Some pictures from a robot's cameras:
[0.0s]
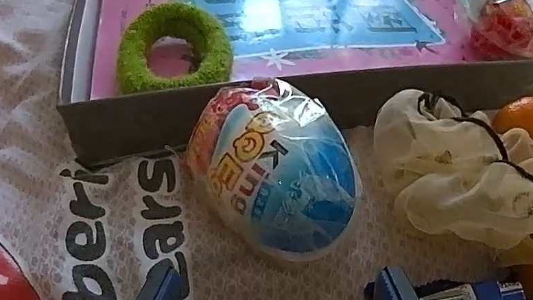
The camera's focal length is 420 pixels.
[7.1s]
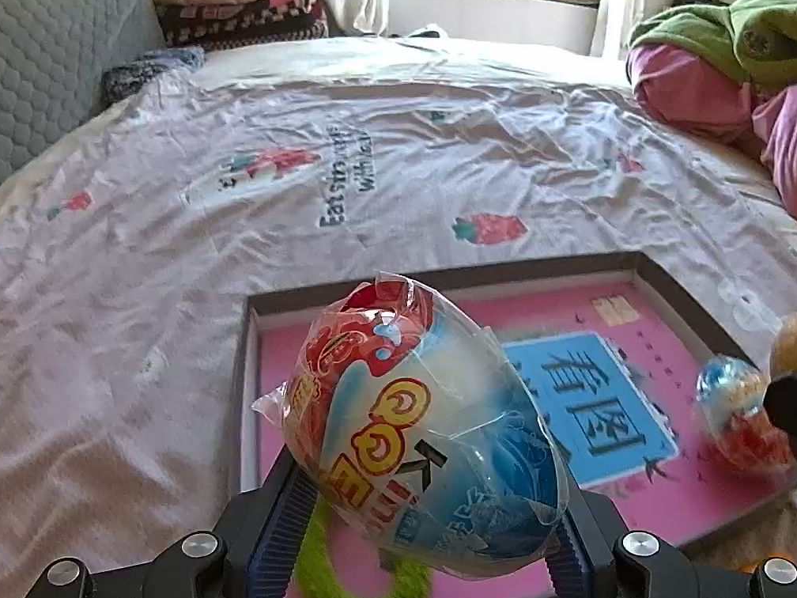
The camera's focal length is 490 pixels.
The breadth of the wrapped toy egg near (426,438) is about 1.7 in.
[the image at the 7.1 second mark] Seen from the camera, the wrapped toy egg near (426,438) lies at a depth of 3.2 in.
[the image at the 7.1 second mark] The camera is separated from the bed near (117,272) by 13.9 in.
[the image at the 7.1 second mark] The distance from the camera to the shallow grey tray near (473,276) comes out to 13.6 in.
